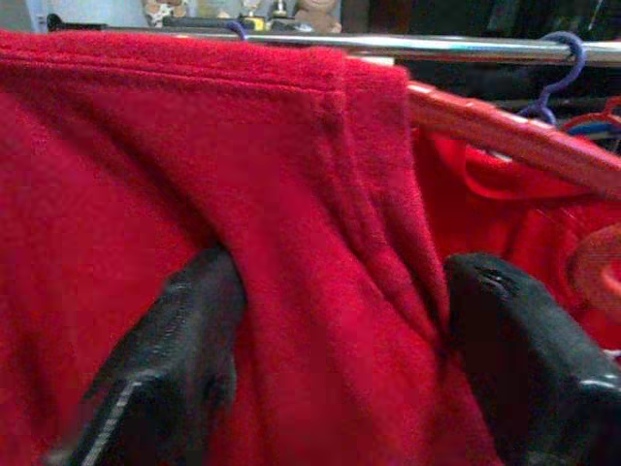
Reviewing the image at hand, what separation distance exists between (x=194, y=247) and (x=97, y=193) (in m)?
0.026

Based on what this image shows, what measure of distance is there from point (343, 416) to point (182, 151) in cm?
7.0

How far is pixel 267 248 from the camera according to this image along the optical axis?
0.089 meters

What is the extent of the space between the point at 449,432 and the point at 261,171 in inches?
2.87

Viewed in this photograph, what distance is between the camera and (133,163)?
0.091 m

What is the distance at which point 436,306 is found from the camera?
88 millimetres

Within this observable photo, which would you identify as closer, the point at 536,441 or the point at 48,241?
the point at 536,441

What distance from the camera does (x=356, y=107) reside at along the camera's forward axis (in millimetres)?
77

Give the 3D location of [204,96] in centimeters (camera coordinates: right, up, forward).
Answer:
(-2.3, 2.8, 8.0)

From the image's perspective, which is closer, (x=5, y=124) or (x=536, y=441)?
(x=536, y=441)

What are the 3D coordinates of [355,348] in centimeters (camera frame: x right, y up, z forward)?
(0.8, -2.5, 9.0)

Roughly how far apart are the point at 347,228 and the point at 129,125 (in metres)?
0.052

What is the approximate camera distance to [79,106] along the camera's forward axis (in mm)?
86

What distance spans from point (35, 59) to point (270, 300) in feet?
0.234

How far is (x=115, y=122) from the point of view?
0.086m

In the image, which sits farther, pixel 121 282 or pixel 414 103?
pixel 121 282

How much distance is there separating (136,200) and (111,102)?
0.91 inches

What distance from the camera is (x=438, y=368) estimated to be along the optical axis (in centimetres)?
9.3

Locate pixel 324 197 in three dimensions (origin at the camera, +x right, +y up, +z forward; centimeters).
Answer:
(0.1, 0.8, 8.3)

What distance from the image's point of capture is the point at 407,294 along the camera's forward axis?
86mm

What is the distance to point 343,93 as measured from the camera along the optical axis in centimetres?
7.5
